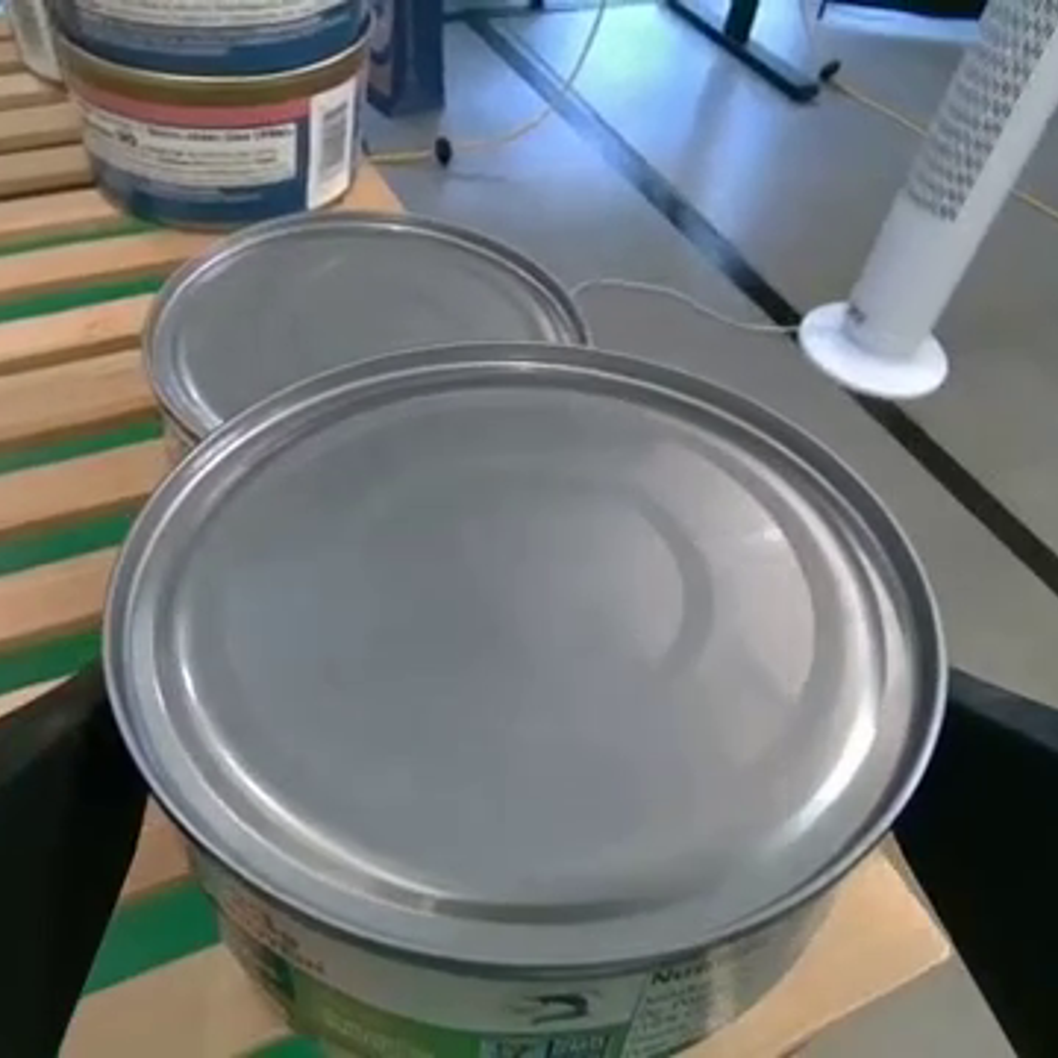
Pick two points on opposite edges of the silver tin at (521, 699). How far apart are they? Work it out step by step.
Physical span ≈ 7.5 cm
Edges: (113, 699), (944, 699)
Span in pixels = 944 − 113 = 831 px
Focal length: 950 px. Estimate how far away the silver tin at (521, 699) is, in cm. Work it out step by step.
Distance = focal length × physical span ÷ span in pixels = 950 × 7.5 ÷ 831 = 8.6 cm
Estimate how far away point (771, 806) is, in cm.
7.9
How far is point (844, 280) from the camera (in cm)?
216.5
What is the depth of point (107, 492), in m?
0.196
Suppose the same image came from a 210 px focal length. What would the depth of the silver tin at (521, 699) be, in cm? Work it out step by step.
Distance = focal length × physical span ÷ span in pixels = 210 × 7.5 ÷ 831 = 1.9 cm
